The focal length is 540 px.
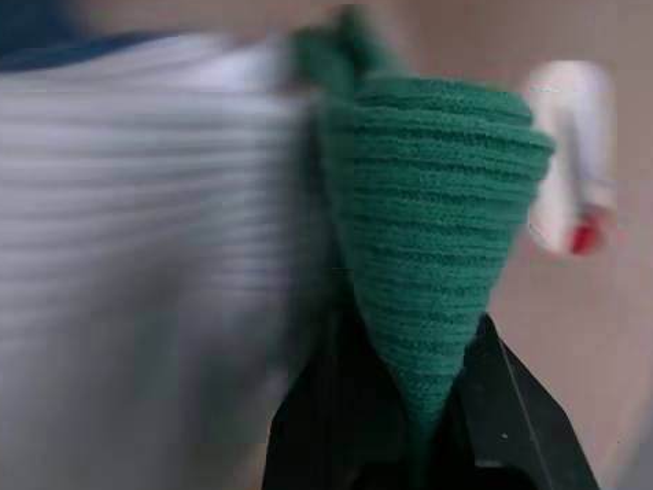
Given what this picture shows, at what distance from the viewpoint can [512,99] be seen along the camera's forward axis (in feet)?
0.19

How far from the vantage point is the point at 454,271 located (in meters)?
0.06

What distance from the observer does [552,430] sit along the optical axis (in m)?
0.06

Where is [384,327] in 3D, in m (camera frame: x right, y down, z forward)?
(0.007, 0.009, 0.059)

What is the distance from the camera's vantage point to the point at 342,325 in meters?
0.07

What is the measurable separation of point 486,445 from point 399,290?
0.064 ft

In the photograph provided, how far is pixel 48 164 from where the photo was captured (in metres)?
0.08

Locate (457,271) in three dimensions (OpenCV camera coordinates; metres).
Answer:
(0.014, 0.003, 0.056)

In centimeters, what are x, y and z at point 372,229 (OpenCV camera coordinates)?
(0.5, -0.2, 5.8)

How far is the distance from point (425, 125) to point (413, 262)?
1.4cm

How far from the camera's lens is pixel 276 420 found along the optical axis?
6.3 cm

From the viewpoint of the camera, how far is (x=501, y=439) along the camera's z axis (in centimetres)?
5.9

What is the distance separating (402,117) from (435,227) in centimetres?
1.2

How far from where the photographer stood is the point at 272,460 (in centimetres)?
5.8

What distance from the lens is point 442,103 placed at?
0.178 ft
